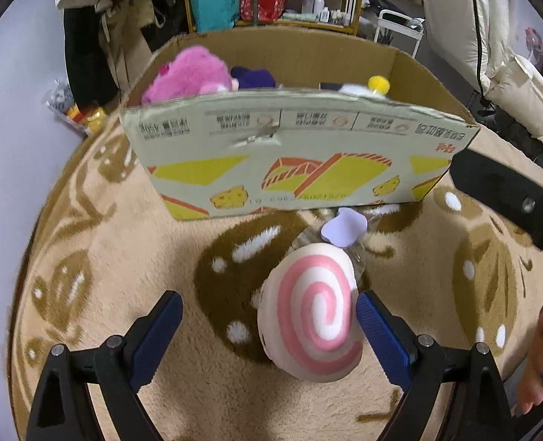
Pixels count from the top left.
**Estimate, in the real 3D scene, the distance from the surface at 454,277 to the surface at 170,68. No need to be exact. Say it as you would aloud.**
twenty-eight centimetres

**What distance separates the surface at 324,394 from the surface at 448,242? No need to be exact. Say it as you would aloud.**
nineteen centimetres

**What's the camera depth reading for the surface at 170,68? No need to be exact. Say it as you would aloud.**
ten centimetres

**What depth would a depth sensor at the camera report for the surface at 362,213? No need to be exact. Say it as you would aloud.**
twenty centimetres

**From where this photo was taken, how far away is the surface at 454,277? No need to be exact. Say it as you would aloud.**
seventeen centimetres

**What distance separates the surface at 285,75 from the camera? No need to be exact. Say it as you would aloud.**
twenty-one centimetres

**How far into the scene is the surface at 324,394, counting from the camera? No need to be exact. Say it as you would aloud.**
thirteen centimetres

